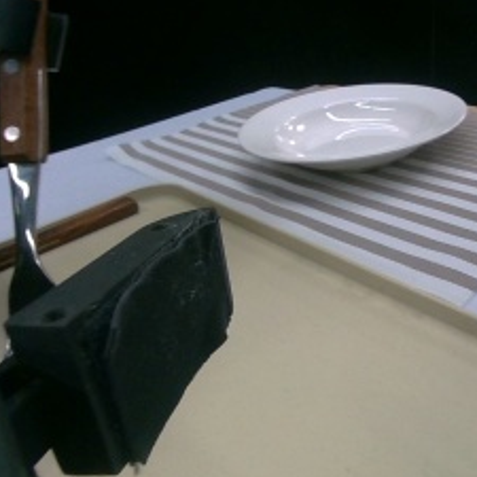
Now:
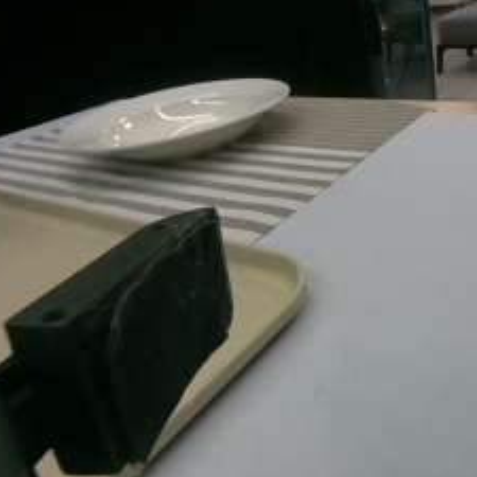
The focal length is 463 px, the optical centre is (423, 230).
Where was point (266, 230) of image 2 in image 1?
[476, 286]
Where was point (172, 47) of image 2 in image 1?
[306, 30]
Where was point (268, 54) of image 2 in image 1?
[391, 42]
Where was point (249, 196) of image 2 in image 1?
[442, 233]
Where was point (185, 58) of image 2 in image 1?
[316, 42]
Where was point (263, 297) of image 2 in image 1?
out of view
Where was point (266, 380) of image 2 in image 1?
out of view
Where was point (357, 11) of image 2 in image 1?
out of view
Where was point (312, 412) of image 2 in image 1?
out of view
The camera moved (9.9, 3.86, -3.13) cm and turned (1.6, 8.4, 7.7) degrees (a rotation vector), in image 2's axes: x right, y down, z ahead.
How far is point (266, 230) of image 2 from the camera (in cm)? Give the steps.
Match in image 1: (476, 286)
Lens distortion: small
Without the rotation = (476, 286) rotated by (-1.6, -8.4, -7.7) degrees = (416, 296)
Parallax in x = 416 - 266 = 150 px
Pixels from centre = 416 - 423 = -7 px
Depth = (focal length * move right - pixels from centre * move ahead) / parallax = (463 * 9.9 - (-7) * (-3.13)) / 150 = (4583.7 - 21.91) / 150 = 4561.79 / 150 = 30.4 cm
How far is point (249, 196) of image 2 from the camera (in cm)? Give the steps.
Match in image 1: (442, 233)
Lens distortion: small
Without the rotation = (442, 233) rotated by (-1.6, -8.4, -7.7) degrees = (375, 248)
Parallax in x = 375 - 249 = 126 px
Pixels from centre = 375 - 423 = -48 px
Depth = (focal length * move right - pixels from centre * move ahead) / parallax = (463 * 9.9 - (-48) * (-3.13)) / 126 = (4583.7 - 150.24) / 126 = 4433.46 / 126 = 35.2 cm
